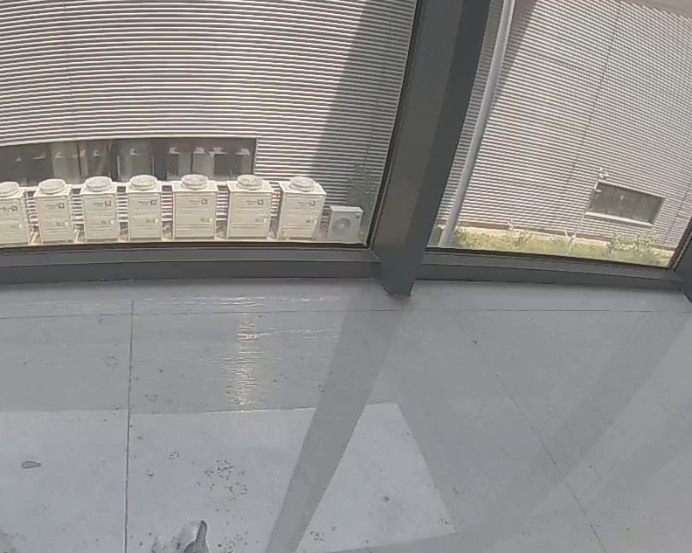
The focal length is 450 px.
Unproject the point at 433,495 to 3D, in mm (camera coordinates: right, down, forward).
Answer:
(163, 351, 727)

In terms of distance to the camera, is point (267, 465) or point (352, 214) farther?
point (352, 214)

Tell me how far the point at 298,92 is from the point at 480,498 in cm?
91.4

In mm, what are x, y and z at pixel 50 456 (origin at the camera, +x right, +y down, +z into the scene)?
(-450, 282, 567)

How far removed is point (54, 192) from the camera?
930mm

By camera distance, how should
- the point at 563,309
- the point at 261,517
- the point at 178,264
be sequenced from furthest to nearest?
the point at 563,309
the point at 178,264
the point at 261,517

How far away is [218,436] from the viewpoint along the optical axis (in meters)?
0.707

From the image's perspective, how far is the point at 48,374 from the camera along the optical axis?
705 mm

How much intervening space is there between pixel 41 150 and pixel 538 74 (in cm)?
127.9

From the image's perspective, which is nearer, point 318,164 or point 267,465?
point 267,465

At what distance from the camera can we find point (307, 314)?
3.468ft

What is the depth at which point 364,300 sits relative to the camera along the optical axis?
1.164 metres

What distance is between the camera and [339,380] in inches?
35.39

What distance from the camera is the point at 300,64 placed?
102.4 cm

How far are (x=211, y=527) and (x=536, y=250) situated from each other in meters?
1.350

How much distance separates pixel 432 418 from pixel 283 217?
2.045 ft

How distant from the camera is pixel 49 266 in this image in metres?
0.923

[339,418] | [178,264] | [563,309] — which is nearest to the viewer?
[339,418]

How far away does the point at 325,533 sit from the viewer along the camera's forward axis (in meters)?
0.615

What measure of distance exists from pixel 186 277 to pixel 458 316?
2.268 feet

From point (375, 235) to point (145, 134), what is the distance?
659mm

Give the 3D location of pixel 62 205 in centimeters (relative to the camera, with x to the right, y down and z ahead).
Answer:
(-66.6, -19.4, 95.3)
